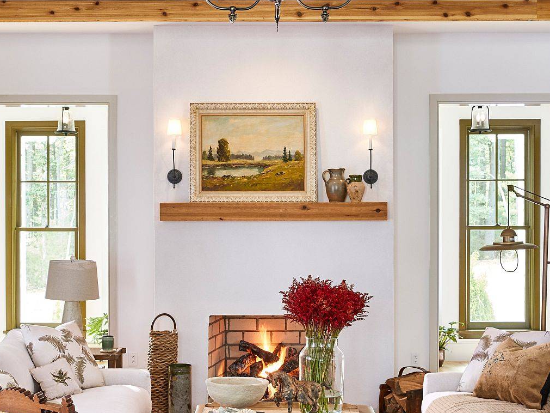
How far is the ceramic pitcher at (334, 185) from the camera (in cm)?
573.4
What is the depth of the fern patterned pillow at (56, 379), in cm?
421.9
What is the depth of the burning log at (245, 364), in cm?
584.8
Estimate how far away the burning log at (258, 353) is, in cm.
595.3
